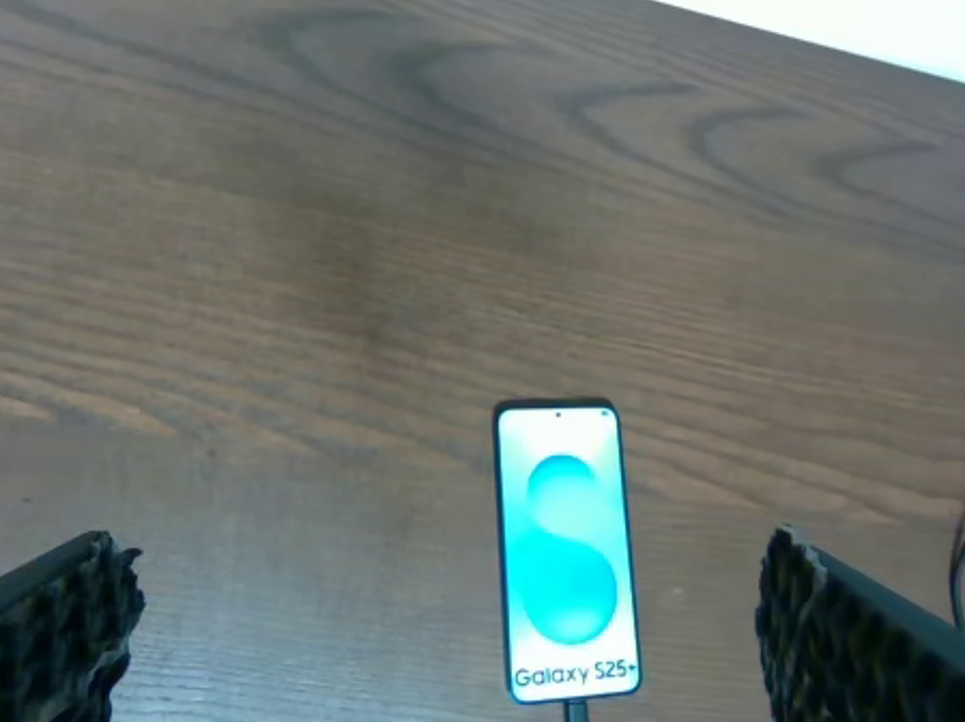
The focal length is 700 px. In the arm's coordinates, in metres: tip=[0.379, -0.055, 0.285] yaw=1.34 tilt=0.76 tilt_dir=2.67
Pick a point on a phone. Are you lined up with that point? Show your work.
Phone: pixel (570, 622)
Where the gripper would land if lowered straight down: (327, 547)
Error right in the image ≈ 0.132 m
Error up in the image ≈ -0.038 m
Image right, in the arm's axes = (cos(yaw), sin(yaw)) = (cos(1.34), sin(1.34)) = (0.229, 0.973)
Image up, in the arm's axes = (-sin(yaw), cos(yaw)) = (-0.973, 0.229)
Move = error right * image right + error up * image up = 0.132 * (0.229, 0.973) + (-0.038) * (-0.973, 0.229) = (0.067, 0.120) m
Goal = tip + move = (0.379, -0.055) + (0.067, 0.120) = (0.446, 0.065) m
Length of the move = sqrt(0.067^2 + 0.120^2) = 0.137 m
Lined up (within 0.02 m)? 0.137 >= 0.02, so no
